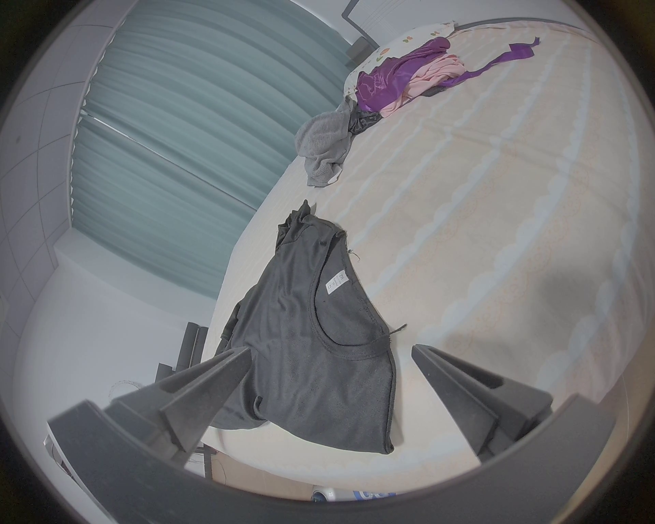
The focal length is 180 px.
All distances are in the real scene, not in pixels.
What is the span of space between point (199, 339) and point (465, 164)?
2.738 metres

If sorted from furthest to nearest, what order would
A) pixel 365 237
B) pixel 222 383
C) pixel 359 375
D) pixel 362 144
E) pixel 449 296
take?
pixel 362 144 > pixel 365 237 > pixel 359 375 > pixel 449 296 > pixel 222 383

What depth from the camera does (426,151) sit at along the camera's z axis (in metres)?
0.198

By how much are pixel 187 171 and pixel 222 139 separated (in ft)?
1.473

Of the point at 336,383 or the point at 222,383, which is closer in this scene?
the point at 222,383

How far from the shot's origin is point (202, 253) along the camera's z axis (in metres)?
1.825

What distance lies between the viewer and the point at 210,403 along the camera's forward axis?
0.052m

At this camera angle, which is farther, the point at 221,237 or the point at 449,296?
the point at 221,237

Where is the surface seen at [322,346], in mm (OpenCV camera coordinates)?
(-5, 95, 189)

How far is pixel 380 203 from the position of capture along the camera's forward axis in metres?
0.231

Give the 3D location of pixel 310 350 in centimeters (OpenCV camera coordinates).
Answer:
(-1.9, 10.6, 19.9)

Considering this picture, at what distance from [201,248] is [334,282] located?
213.0 centimetres

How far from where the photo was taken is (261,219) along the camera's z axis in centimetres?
91.7

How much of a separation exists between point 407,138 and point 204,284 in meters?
2.678

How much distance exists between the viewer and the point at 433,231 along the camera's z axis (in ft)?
0.506

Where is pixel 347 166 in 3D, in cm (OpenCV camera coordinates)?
(4.5, -21.7, 37.0)

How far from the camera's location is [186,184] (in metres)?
1.296

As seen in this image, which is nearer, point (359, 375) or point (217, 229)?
point (359, 375)

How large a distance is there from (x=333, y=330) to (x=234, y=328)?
392mm

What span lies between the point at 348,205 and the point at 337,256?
99mm

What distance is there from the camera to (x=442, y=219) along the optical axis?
0.150 m

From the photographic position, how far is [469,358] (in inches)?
3.55

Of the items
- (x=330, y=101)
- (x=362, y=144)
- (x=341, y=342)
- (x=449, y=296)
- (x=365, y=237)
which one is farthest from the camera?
(x=330, y=101)
